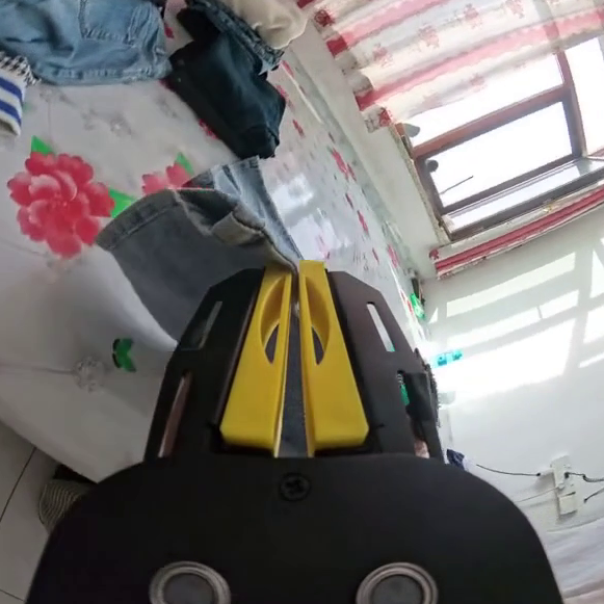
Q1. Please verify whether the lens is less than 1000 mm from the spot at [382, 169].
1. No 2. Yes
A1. 1. No

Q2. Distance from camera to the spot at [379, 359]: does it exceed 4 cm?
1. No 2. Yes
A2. 2. Yes

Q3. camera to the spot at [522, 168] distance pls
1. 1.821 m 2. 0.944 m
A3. 1. 1.821 m

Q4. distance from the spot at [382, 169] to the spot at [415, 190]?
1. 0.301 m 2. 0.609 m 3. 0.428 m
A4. 1. 0.301 m

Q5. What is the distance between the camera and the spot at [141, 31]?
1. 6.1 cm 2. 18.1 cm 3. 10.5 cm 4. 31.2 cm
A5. 4. 31.2 cm

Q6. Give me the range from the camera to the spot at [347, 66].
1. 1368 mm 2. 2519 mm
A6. 1. 1368 mm

